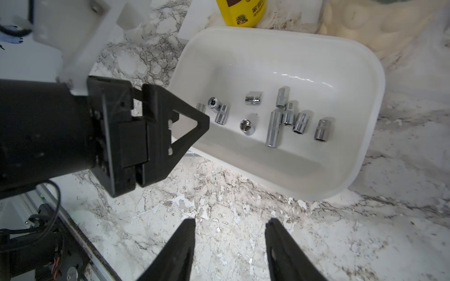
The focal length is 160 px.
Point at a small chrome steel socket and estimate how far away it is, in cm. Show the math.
Location: (300, 125)
Edges: (297, 133), (304, 113)
Span in the image = √((304 − 297)² + (133 − 113)²) = 21 px
Physical span ≈ 2.7 cm
Distance = focal length × physical span ÷ span in the image = 160 × 2.7 ÷ 21 = 20.6 cm
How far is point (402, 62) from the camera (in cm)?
18.6
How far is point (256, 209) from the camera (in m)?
0.227
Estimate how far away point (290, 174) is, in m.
0.215
